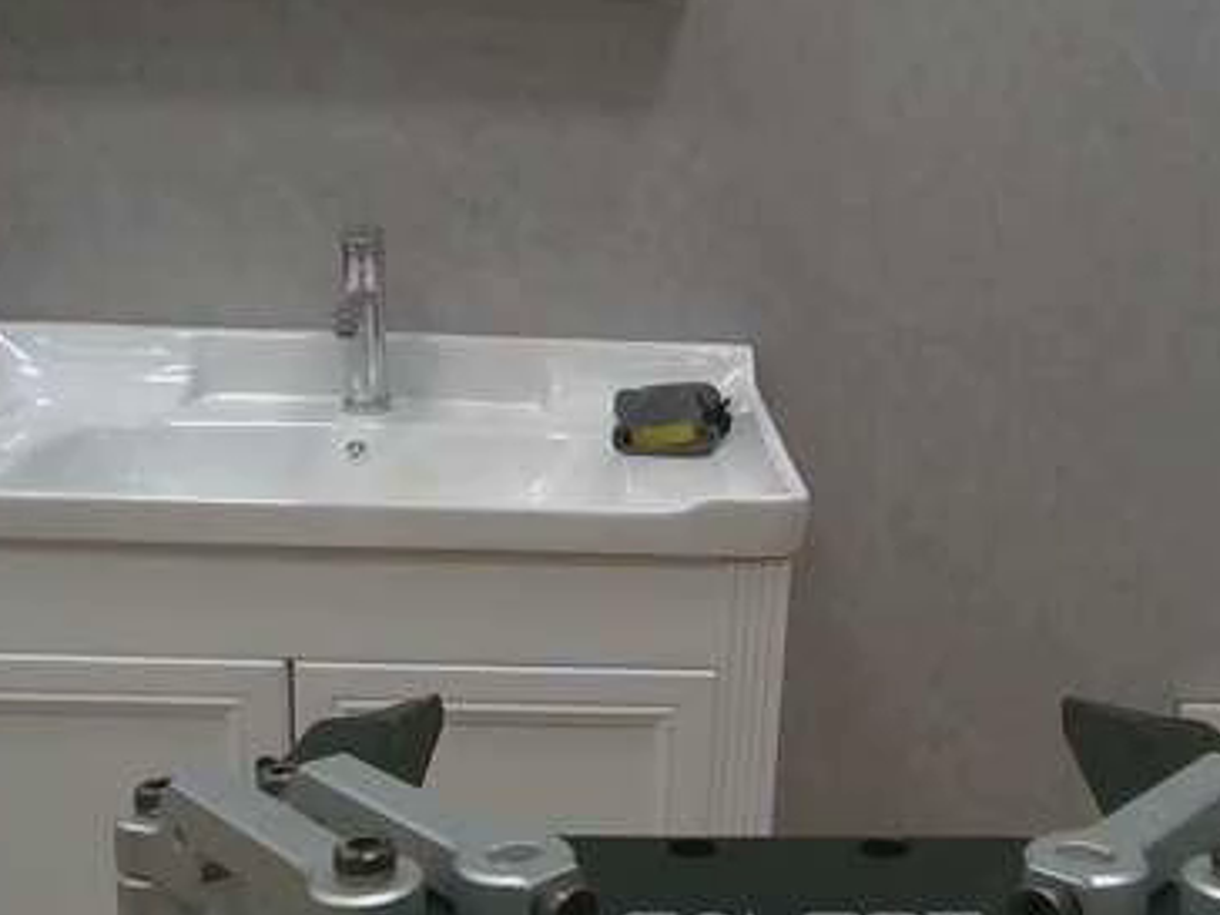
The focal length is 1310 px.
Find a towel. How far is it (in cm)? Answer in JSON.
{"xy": [668, 420], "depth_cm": 125.0}
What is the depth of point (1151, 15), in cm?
137.9
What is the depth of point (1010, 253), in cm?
143.3
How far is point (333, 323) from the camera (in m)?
1.406
